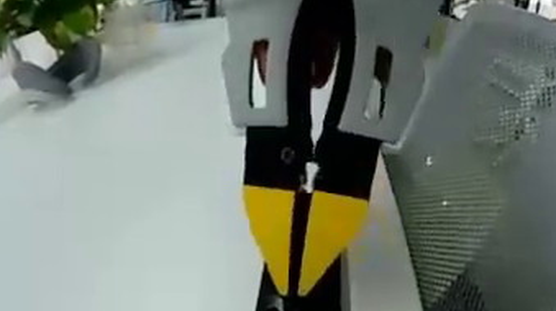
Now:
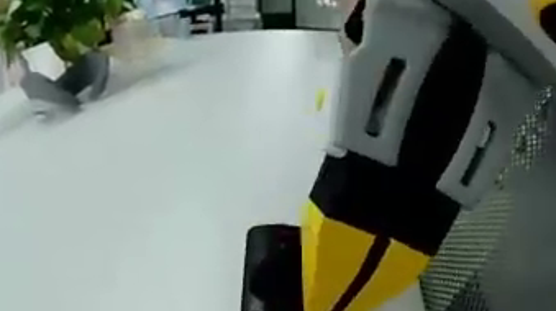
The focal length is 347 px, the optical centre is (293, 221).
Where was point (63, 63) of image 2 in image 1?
[54, 51]
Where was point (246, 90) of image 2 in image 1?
hidden
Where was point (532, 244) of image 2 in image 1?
[529, 238]
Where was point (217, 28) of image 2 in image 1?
[210, 13]
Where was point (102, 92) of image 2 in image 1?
[95, 80]
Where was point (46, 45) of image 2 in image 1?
[38, 33]
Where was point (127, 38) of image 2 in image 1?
[118, 25]
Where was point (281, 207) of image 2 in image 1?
hidden
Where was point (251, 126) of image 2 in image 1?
hidden
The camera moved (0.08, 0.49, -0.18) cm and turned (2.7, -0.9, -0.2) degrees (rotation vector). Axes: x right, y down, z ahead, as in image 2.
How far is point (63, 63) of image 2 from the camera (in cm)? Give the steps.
In image 1: (54, 51)
Lens distortion: too large to triangulate
Depth by eye ≈ 48.6 cm
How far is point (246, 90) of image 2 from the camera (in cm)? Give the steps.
In image 1: hidden, so can't triangulate
Depth by eye ≈ 48.9 cm
